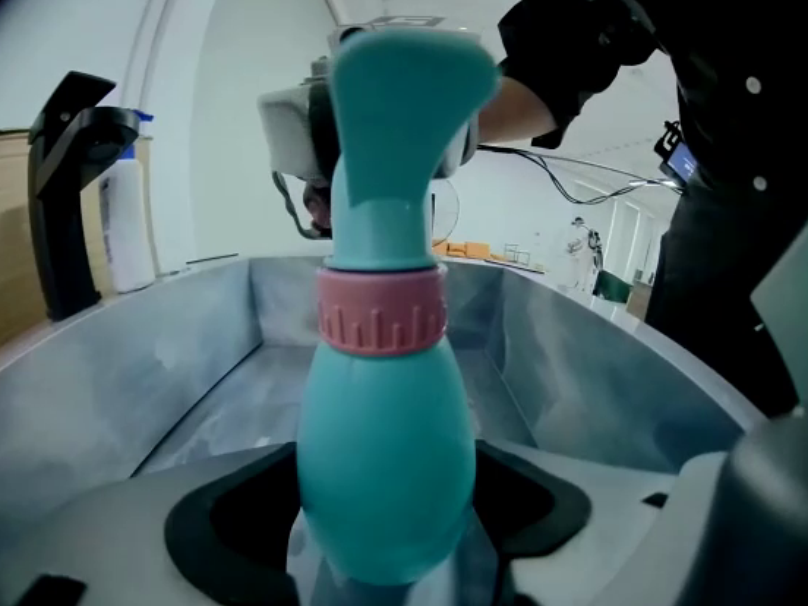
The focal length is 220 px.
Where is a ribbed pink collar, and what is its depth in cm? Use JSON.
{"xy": [379, 309], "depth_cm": 5.0}
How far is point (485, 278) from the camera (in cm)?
26.8
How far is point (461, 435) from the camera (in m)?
0.062
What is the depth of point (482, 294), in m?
0.277
